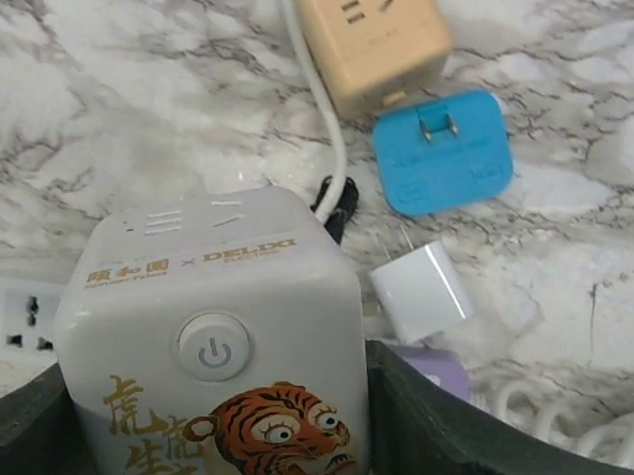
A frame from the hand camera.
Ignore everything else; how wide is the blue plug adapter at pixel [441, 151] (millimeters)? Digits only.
65
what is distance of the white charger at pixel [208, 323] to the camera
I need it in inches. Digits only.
4.0
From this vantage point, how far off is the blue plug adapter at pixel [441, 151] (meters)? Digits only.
0.290
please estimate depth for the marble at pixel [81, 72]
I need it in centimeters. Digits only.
33.8
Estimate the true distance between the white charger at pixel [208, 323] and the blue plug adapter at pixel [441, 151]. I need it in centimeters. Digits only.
22.5
